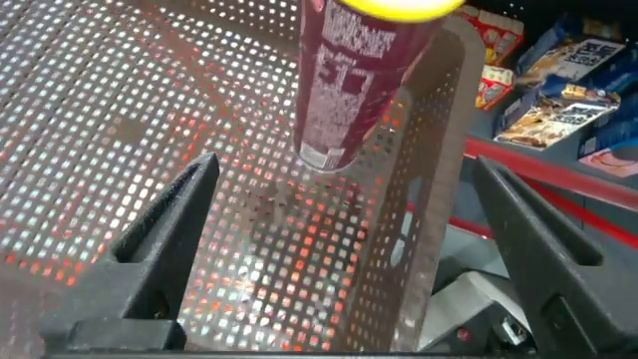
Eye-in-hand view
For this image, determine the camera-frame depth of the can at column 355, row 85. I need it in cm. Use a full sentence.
The range from the camera to the can at column 355, row 85 is 17.2 centimeters.
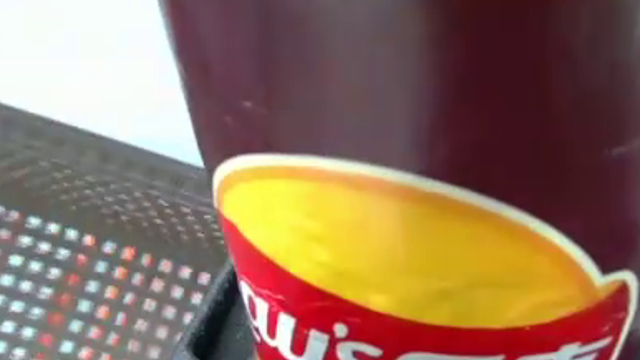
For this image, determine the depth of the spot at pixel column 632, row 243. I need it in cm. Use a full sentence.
The range from the camera to the spot at pixel column 632, row 243 is 5.7 centimeters.
